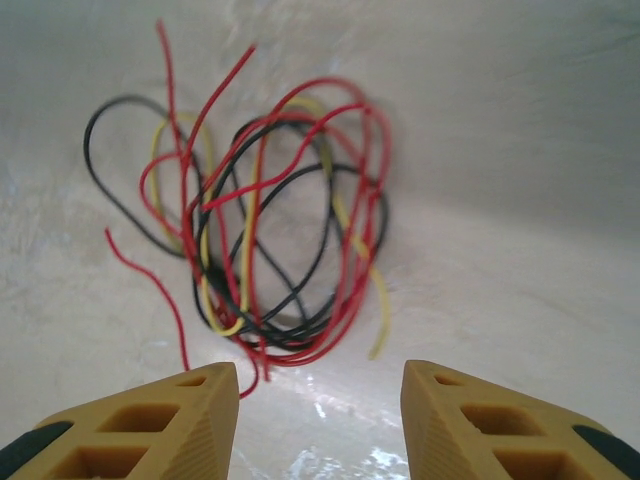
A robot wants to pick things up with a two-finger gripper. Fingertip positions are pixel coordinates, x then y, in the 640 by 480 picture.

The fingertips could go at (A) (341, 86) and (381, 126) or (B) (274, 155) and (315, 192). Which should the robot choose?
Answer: B

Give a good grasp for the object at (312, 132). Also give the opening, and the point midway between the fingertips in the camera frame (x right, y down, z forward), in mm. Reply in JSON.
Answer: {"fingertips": [[282, 144], [320, 186]], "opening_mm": 33, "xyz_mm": [-9, -40, 218]}

